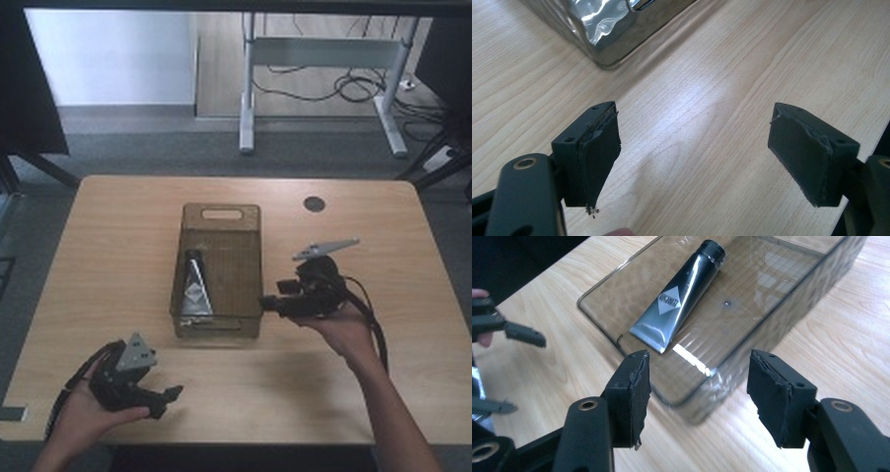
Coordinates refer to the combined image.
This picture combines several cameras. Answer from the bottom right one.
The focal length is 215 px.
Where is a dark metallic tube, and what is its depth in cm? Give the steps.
Position in the image: (681, 295)
Edges: (668, 284), (696, 303)
Span in pixels = √((696 - 668)² + (303 - 284)²) = 34 px
Real span ≈ 4.0 cm
Depth = focal length × real span / span in pixels = 215 × 4.0 / 34 = 25.3 cm
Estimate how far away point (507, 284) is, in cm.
97.5
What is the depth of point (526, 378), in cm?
28.4
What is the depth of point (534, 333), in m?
0.230
